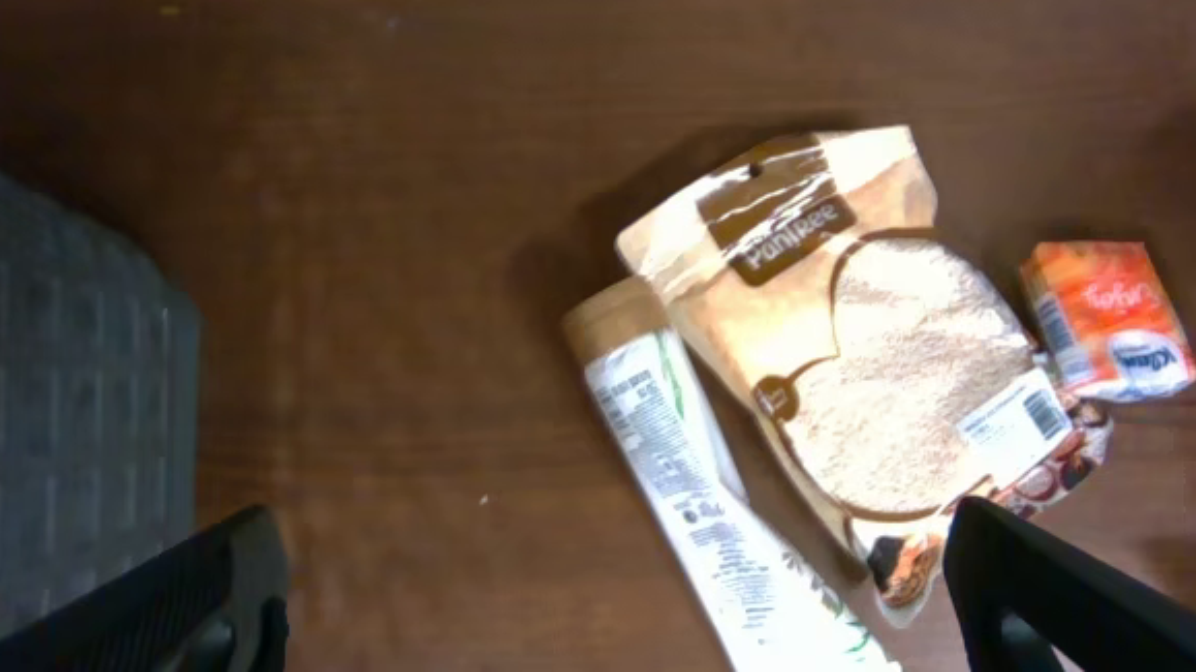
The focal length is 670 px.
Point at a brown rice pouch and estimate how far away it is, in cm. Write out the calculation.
Pixel: (854, 329)
Edge pixels: (762, 429), (977, 271)
Size in the image = sqrt((977 - 762)**2 + (429 - 271)**2) = 267 px
Physical size ~ 13.3 cm
Distance from the camera = focal length * physical size / size in the image = 670 * 13.3 / 267 = 33.4 cm
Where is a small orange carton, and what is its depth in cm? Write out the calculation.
Pixel: (1102, 307)
Edge pixels: (1078, 242), (1139, 398)
Size in the image = sqrt((1139 - 1078)**2 + (398 - 242)**2) = 168 px
Physical size ~ 7.9 cm
Distance from the camera = focal length * physical size / size in the image = 670 * 7.9 / 168 = 31.5 cm
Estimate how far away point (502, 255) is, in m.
0.360
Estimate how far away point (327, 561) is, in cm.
33.6
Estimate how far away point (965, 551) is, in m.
0.091
